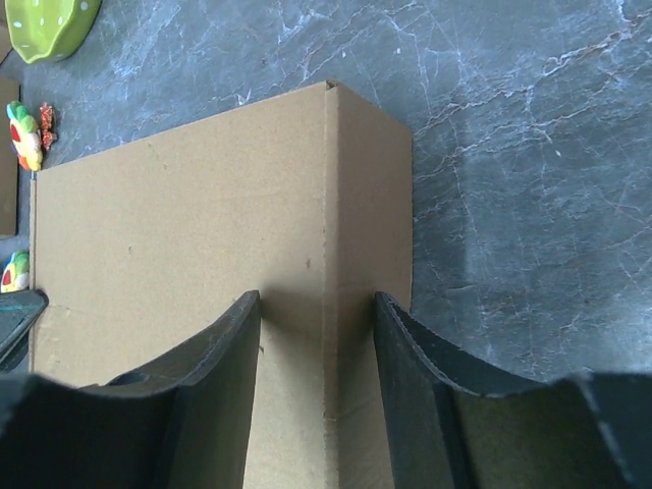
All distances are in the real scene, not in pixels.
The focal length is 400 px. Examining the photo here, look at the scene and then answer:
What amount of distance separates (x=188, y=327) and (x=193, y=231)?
1.65 inches

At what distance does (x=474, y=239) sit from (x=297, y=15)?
0.157m

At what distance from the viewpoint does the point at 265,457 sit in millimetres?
146

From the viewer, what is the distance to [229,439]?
0.339 ft

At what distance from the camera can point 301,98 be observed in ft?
0.457

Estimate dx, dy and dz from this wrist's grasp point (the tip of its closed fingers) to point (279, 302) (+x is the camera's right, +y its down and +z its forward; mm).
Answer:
(-14, -1, -8)

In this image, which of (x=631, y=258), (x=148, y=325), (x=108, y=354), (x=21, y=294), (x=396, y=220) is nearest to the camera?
(x=631, y=258)

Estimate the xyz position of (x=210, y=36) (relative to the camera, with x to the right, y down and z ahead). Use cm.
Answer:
(-7.6, -13.9, 26.3)

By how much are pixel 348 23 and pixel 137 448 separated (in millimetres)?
204

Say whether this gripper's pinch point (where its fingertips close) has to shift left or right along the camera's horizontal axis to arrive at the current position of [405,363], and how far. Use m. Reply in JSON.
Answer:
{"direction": "right", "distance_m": 0.022}

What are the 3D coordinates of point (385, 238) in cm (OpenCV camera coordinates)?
(2.4, -0.3, 15.5)

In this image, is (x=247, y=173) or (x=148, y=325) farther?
(x=148, y=325)

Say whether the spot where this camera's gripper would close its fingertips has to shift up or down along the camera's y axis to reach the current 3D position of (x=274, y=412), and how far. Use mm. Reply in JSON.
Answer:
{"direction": "down", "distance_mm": 39}

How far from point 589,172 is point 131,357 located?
0.217 metres

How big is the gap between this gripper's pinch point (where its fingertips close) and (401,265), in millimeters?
41

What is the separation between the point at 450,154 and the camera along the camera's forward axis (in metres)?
0.168

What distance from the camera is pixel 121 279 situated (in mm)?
208

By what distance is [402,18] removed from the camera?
18.2 centimetres

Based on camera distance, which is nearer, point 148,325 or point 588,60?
point 588,60

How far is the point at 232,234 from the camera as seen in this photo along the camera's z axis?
15.7cm

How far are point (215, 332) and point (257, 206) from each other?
59mm

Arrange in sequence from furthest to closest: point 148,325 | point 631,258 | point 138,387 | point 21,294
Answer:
point 21,294, point 148,325, point 631,258, point 138,387

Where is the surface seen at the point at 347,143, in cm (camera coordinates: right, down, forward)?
(0.8, -3.5, 13.5)

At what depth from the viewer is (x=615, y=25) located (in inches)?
5.33

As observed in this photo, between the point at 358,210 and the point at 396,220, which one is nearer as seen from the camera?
the point at 358,210

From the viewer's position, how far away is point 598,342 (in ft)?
0.447

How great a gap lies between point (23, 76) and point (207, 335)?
0.530 metres
